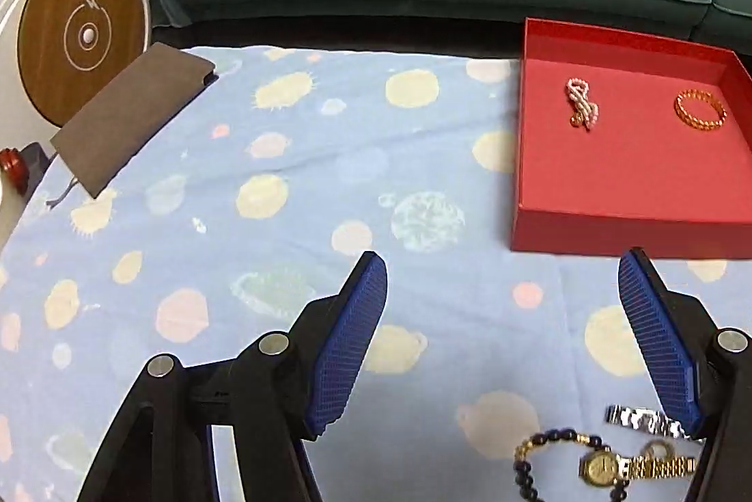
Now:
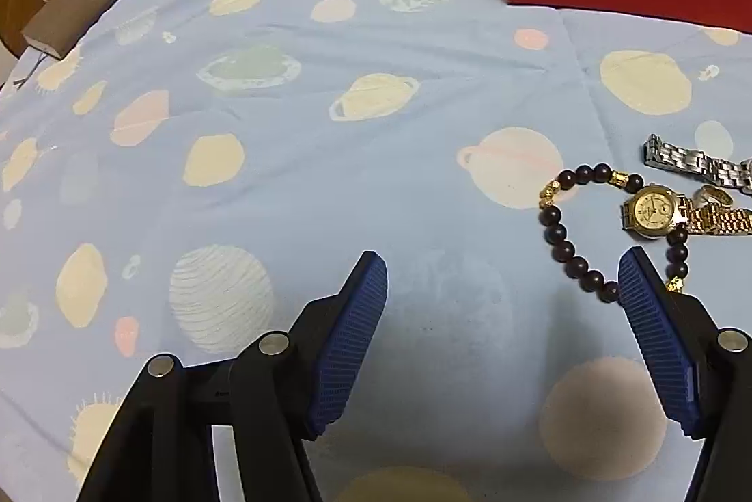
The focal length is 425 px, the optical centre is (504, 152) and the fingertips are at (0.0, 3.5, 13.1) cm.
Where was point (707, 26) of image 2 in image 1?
[698, 260]
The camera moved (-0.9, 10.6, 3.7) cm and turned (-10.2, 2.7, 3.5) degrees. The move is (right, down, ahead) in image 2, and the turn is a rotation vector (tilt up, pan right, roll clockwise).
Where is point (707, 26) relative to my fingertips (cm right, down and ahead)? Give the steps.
Same point in image 1: (698, 260)
Lens distortion: too large to triangulate
Depth: about 26.2 cm
Right of the camera: about 14.1 cm
Down from the camera: about -8.7 cm
Offset = (right, down, depth) - fingertips = (14.1, -8.7, 26.2) - (0.0, 3.5, 13.1) = (14.1, -12.2, 13.1) cm
Between the fingers? no
